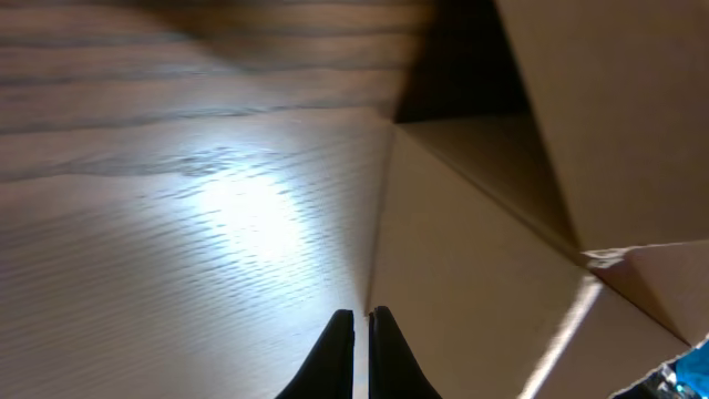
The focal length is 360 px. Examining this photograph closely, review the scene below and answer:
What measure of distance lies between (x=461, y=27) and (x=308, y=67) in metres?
0.068

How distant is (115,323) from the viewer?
0.154 meters

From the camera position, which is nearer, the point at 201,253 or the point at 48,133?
the point at 48,133

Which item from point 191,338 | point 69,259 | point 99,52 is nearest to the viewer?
point 99,52

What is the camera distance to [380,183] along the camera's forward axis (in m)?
0.177

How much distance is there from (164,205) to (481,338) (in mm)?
131

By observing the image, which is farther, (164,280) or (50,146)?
(164,280)

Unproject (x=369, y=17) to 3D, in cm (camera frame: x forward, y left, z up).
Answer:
(13.1, -0.5, 6.7)

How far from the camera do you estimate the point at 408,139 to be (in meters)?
0.155

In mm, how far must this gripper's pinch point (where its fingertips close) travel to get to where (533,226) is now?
60

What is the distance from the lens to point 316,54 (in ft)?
0.429

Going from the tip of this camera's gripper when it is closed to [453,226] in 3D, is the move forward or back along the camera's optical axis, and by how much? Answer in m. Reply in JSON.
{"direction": "forward", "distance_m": 0.044}

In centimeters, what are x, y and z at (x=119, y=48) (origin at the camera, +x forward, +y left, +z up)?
(10.5, 7.0, 4.5)

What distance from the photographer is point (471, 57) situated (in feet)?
0.526

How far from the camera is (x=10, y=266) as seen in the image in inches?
4.88

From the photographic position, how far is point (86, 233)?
0.424 ft

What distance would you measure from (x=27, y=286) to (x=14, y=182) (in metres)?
0.044

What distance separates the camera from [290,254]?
0.176m

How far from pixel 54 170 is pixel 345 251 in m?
0.124

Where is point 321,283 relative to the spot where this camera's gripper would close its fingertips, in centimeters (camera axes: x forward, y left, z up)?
(10.1, 1.8, -1.2)

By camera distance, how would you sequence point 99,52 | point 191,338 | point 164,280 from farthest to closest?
point 191,338 > point 164,280 > point 99,52

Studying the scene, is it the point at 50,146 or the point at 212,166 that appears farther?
the point at 212,166

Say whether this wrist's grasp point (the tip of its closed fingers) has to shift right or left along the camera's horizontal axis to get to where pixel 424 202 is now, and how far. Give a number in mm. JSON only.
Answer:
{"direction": "right", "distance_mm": 30}

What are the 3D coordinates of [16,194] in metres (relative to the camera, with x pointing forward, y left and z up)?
(0.113, 0.108, 0.002)

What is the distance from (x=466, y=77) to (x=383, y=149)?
5.1 centimetres

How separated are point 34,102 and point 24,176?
0.025 meters

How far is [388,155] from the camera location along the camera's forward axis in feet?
0.557
